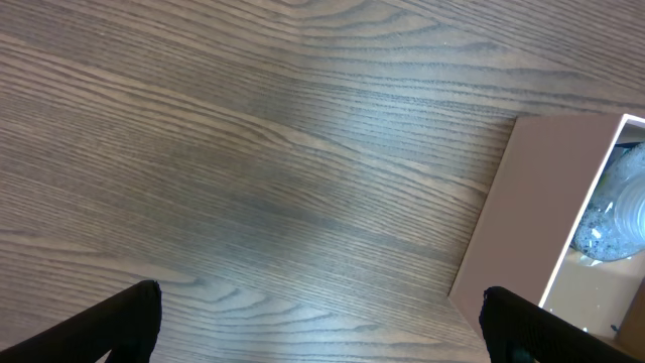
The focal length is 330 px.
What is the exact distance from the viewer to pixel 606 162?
0.21m

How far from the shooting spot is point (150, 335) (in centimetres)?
9.0

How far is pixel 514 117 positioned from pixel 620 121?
0.10 meters

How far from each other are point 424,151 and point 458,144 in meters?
0.03

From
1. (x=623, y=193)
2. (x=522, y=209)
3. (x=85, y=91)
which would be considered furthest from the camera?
(x=85, y=91)

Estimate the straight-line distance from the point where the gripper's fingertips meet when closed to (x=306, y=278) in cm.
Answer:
22.5

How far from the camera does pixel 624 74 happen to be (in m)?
0.29

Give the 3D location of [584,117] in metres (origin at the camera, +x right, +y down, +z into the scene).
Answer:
(0.175, -0.044, 0.218)

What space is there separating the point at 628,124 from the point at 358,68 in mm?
186

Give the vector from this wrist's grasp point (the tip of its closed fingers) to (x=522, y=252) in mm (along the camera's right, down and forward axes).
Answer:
(146, 18, 142)

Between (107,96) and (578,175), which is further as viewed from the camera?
(107,96)

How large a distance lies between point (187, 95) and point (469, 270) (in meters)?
0.29

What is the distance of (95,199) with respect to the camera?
0.29 meters

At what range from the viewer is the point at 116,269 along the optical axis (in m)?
0.30

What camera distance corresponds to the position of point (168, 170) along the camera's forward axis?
0.29 m

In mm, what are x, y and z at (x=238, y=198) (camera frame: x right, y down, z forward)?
(-77, 14, 296)

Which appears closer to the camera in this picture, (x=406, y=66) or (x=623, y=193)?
(x=623, y=193)

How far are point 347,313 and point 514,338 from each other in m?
0.26

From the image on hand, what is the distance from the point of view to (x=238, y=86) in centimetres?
27.9

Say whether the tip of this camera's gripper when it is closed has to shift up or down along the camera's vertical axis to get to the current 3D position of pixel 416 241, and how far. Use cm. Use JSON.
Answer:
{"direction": "down", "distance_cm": 2.2}

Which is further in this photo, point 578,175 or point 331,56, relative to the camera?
point 331,56

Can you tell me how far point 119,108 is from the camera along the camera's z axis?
27.8 centimetres

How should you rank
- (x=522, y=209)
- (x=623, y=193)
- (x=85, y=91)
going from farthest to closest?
(x=85, y=91)
(x=522, y=209)
(x=623, y=193)

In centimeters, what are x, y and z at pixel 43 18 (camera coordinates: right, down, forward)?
(-22.8, -13.3, 26.4)

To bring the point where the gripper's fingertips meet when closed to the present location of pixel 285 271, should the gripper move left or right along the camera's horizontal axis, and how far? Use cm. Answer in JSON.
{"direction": "left", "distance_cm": 3.5}

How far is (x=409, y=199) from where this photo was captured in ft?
0.99

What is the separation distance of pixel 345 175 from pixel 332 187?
15 millimetres
